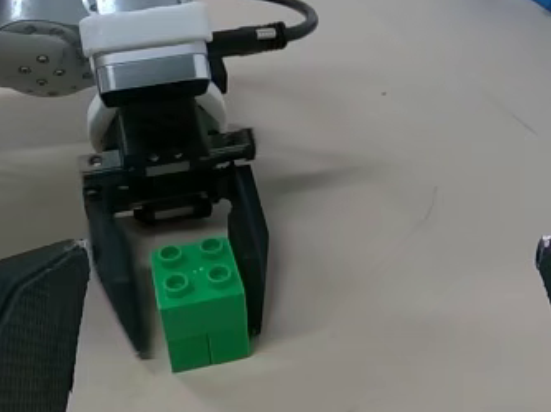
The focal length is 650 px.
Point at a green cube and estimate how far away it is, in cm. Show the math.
Position in the image: (200, 295)
Endpoints: (190, 244), (213, 362)
Apparent size = sqrt((213 - 190)^2 + (362 - 244)^2) = 120 px
Physical size ≈ 4.8 cm
Distance = focal length * physical size / apparent size = 650 * 4.8 / 120 = 26.0 cm
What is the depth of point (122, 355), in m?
0.276
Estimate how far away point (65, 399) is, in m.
0.088
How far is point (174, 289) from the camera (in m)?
0.239
